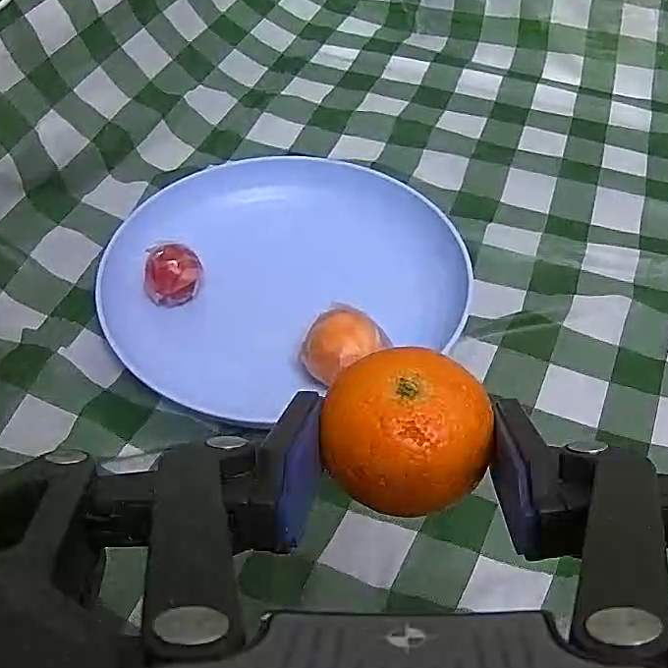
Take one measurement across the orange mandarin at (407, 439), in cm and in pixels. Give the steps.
True size ≈ 3.1 cm
Edge pixels: (407, 348), (407, 518)
Size in pixels = 518 − 348 = 170 px
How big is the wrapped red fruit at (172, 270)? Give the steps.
True size ≈ 3.4 cm
Edge pixels: (172, 243), (172, 306)
Size in pixels = 306 − 243 = 63 px
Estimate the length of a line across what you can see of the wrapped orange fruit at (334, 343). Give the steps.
True size ≈ 3.9 cm
Edge pixels: (303, 364), (372, 319)
Size in pixels = √((372 − 303)² + (364 − 319)²) = 82 px
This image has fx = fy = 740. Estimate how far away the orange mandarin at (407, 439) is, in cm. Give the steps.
Distance = focal length × true size / size in pixels = 740 × 3.1 / 170 = 13.5 cm
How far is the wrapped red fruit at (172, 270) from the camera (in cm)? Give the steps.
Distance = focal length × true size / size in pixels = 740 × 3.4 / 63 = 39.9 cm
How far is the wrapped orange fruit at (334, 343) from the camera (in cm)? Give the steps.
Distance = focal length × true size / size in pixels = 740 × 3.9 / 82 = 35.2 cm
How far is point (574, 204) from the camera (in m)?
0.473
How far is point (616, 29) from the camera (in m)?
0.597
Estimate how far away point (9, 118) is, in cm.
37.7
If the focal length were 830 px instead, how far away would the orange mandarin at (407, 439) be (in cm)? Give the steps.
Distance = focal length × true size / size in pixels = 830 × 3.1 / 170 = 15.1 cm
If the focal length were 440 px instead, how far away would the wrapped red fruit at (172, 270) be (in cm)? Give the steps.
Distance = focal length × true size / size in pixels = 440 × 3.4 / 63 = 23.7 cm
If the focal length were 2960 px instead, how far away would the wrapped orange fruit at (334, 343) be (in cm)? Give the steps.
Distance = focal length × true size / size in pixels = 2960 × 3.9 / 82 = 140.8 cm
